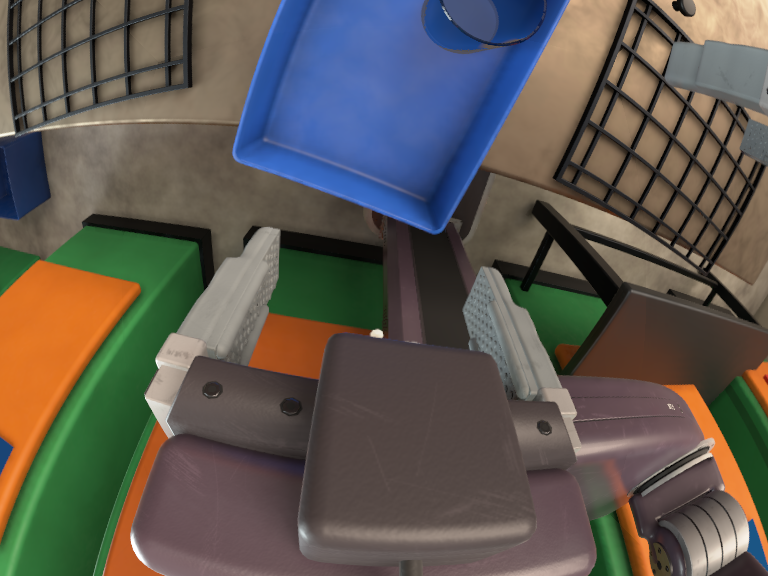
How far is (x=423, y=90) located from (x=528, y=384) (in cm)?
35.2

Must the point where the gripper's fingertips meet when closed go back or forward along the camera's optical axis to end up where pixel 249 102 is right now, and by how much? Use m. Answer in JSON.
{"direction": "forward", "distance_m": 0.112}

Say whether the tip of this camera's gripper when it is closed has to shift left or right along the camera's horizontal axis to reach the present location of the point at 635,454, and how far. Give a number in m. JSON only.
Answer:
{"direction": "right", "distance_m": 0.201}

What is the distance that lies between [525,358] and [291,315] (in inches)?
38.17

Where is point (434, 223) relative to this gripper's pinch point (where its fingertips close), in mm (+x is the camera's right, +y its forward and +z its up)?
(59, 209, 65)

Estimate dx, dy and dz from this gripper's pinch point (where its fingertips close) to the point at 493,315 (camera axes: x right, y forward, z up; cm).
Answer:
(4.6, -3.0, -1.9)

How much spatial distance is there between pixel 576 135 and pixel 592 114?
0.043 m

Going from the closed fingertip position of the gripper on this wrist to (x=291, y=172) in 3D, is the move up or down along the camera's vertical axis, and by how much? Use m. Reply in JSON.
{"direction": "up", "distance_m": 0.112}

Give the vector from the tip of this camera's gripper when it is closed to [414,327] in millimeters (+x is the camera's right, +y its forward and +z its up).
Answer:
(60, 467, -82)

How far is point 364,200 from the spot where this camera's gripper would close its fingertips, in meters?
0.201

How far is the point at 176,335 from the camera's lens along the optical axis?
0.081 meters

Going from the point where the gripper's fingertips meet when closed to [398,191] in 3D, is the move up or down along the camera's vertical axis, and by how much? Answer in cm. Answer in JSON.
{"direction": "up", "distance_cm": 11.4}

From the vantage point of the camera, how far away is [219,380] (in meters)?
0.065

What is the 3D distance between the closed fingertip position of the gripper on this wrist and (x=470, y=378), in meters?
0.109

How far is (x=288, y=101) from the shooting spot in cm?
34.2

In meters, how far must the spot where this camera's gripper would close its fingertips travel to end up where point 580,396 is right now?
0.186

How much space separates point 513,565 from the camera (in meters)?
0.043

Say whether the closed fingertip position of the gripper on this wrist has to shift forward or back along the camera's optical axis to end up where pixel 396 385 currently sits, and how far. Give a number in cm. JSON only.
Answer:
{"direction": "back", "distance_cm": 10.9}

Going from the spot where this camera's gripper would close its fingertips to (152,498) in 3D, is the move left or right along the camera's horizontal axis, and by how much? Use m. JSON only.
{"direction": "left", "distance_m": 0.038}

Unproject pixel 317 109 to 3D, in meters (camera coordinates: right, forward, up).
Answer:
(-0.078, 0.350, 0.210)
